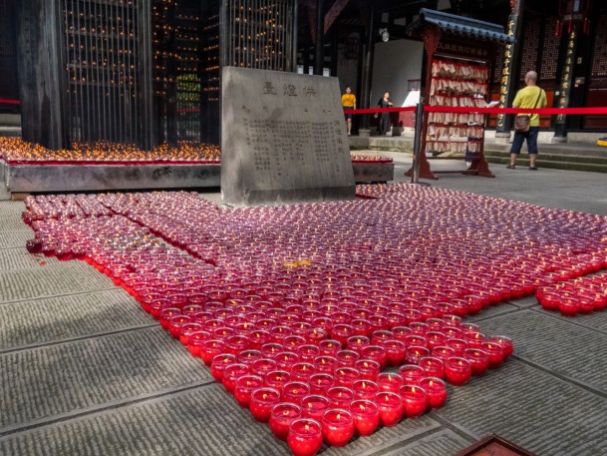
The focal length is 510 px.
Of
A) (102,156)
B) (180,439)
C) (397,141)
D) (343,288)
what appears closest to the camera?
(180,439)

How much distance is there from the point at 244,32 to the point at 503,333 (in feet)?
20.9

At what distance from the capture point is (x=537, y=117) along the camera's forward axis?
8104 mm

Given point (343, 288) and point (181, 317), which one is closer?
point (181, 317)

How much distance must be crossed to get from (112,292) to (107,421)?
1064 mm

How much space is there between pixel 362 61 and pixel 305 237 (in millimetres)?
14445

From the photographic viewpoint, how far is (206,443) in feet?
4.20

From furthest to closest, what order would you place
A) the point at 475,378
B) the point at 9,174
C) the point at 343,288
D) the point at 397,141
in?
the point at 397,141 → the point at 9,174 → the point at 343,288 → the point at 475,378

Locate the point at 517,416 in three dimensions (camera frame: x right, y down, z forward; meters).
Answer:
(0.60, 0.53, 1.43)

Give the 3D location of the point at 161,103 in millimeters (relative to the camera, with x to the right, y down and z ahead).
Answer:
(-2264, -1994, 8234)

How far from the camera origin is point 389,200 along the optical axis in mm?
5105

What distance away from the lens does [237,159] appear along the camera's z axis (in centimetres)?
444

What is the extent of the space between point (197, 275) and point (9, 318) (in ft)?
2.56

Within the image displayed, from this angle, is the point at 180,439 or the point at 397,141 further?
the point at 397,141

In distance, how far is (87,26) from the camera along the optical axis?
6.37m

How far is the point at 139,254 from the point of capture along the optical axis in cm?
276

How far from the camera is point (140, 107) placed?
6.83m

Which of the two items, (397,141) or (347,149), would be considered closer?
(347,149)

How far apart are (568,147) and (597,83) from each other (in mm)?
2932

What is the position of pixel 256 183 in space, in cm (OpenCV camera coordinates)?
(-41, -39, 452)

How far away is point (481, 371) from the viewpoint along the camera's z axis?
5.46ft

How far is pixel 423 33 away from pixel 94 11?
168 inches

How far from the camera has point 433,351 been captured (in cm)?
172
